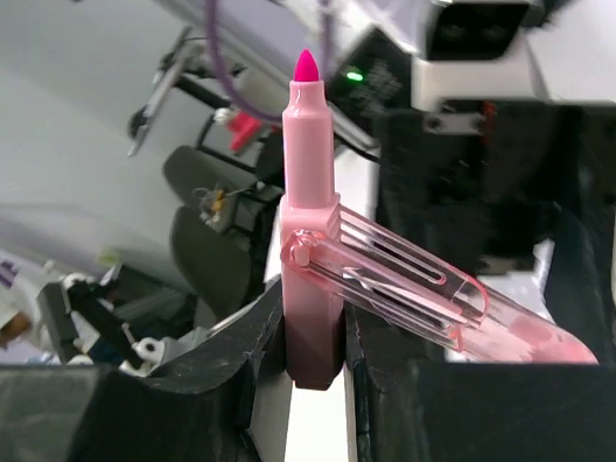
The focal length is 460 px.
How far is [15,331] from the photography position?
2.099 meters

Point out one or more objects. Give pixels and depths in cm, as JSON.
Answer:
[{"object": "clip", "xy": [445, 294], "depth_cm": 10.8}, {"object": "pink marker", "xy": [307, 183], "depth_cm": 9.9}]

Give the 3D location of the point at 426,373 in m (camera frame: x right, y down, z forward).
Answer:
(0.009, 0.011, 0.034)

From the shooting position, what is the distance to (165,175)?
9.958 feet

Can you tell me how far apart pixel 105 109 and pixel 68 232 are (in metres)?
0.806

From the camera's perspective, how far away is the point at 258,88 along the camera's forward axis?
110.1cm

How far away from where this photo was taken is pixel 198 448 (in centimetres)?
5.6

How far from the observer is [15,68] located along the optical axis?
8.258 ft

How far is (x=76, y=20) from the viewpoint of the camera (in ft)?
7.902

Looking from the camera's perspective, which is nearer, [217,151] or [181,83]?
[181,83]

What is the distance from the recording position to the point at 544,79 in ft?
1.840

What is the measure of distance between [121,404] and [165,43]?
2.803 meters

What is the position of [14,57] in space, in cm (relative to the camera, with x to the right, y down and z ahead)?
(-154.6, -91.5, 248.8)

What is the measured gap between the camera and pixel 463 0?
17.3 cm

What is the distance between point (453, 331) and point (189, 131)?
118.85 inches

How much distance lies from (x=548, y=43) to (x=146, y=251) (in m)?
2.900

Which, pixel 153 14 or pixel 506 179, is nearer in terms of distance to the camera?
pixel 506 179

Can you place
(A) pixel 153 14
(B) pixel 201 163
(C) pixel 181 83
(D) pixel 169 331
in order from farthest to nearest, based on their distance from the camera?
(D) pixel 169 331
(B) pixel 201 163
(A) pixel 153 14
(C) pixel 181 83
